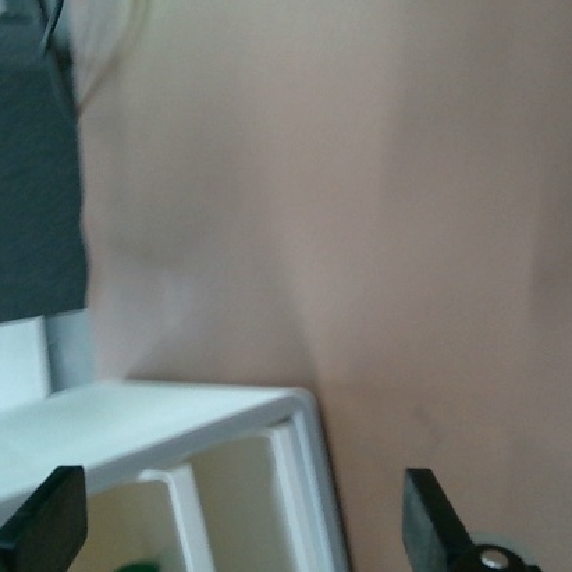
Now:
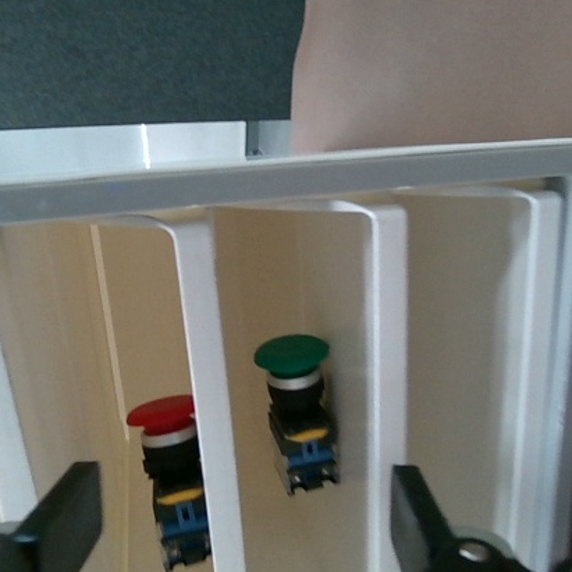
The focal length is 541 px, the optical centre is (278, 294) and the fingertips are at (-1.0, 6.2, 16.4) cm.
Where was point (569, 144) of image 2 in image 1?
[285, 394]
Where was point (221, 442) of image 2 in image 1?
out of view
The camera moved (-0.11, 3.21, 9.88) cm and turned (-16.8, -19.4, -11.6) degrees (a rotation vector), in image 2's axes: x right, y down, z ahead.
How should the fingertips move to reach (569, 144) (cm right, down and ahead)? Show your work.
Same point in image 1: (285, 394)
Lens distortion: small
With the camera's turn undone = (285, 394) rotated by (16.8, 19.4, 11.6) degrees = (470, 254)
Parallax in y = 254 - 144 = 110 px
Pixels from centre = 254 - 294 = -40 px
Depth = (focal length * move down - pixels from centre * move ahead) / parallax = (541 * 3.21 - (-40) * 9.88) / 110 = (1736.61 - (-395.2)) / 110 = 2131.81 / 110 = 19.4 cm
Right of the camera = (x - centre x) * depth / focal length = (569 - 278) * 19.4 / 541 = 10.4 cm
Down from the camera = (y - centre y) * depth / focal length = (144 - 294) * 19.4 / 541 = -5.4 cm
From the fingertips = (right, down, depth) - fingertips = (10.4, -5.4, 19.4) - (-1.0, 6.2, 16.4) = (11.4, -11.6, 3.0) cm
Between the fingers? no
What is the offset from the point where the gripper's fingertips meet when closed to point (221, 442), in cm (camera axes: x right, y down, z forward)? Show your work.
Same point in image 1: out of view, so can't triangulate
Estimated depth ~ 18.7 cm
Right of the camera = (x - centre x) * depth / focal length = (221 - 278) * 18.7 / 541 = -2.0 cm
Down from the camera = (y - centre y) * depth / focal length = (442 - 294) * 18.7 / 541 = 5.1 cm
From the fingertips = (right, down, depth) - fingertips = (-2.0, 5.1, 18.7) - (-1.0, 6.2, 16.4) = (-1.0, -1.1, 2.3) cm
Between the fingers? no
